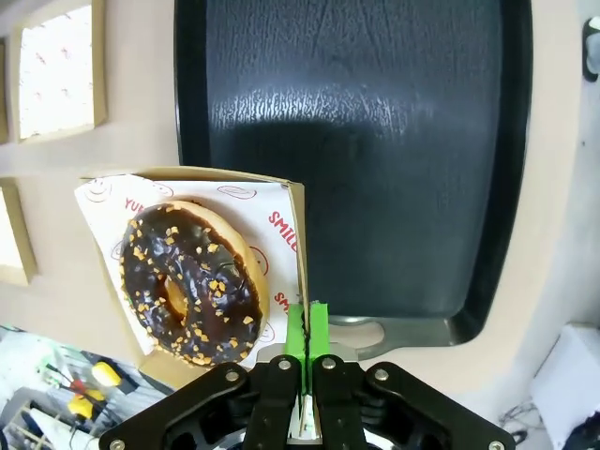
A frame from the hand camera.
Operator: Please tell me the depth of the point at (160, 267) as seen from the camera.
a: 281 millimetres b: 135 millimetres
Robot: b
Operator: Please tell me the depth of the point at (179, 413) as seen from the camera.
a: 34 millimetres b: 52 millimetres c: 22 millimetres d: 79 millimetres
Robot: d
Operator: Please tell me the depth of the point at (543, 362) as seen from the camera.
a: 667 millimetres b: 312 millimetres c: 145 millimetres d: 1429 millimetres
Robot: d
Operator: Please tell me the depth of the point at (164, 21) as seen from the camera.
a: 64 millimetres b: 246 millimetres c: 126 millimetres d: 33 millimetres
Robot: b
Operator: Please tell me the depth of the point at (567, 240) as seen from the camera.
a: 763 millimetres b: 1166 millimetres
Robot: b
